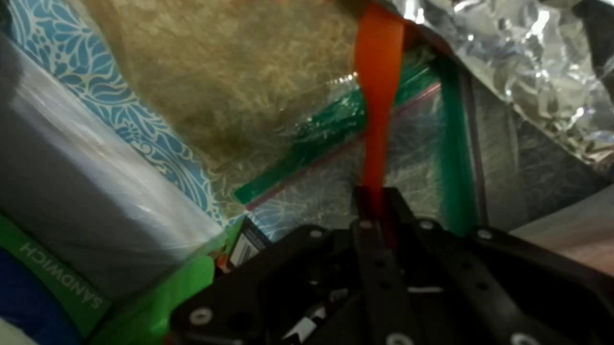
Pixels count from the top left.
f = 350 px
Is the orange spoon seen at (378,71) at less than 10cm from the camera? Answer: No
what depth is point (263,238) at
(Unit: centimeters) Answer: 19.2
Which object, point (171,15) or point (494,202), has more distance to the camera? Answer: point (494,202)
Estimate depth: point (169,91). (Unit: centimeters) Answer: 16.7
How much distance separates the camera from point (127,126) in centimeters? Answer: 17.6
what is distance of point (381,150) to the camera
(Unit: centimeters) Answer: 15.6
Less than 7cm from the camera: is that where point (451,68) is? Answer: No
